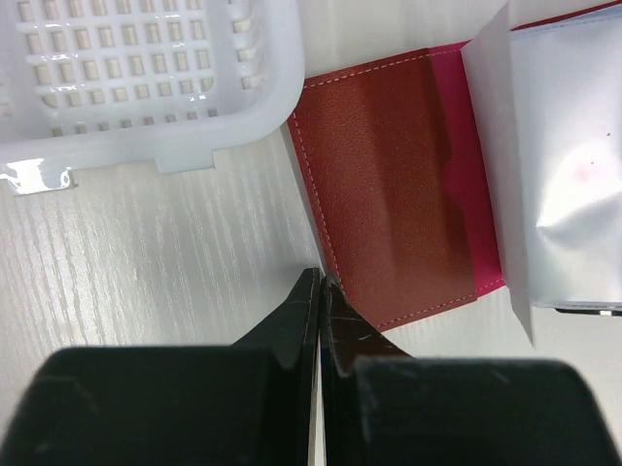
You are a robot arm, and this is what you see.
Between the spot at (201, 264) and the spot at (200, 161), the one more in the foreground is the spot at (200, 161).
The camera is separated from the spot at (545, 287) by 13.4 cm.
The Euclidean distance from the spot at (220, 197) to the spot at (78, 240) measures 5.2 cm.
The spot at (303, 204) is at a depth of 14.8 cm.
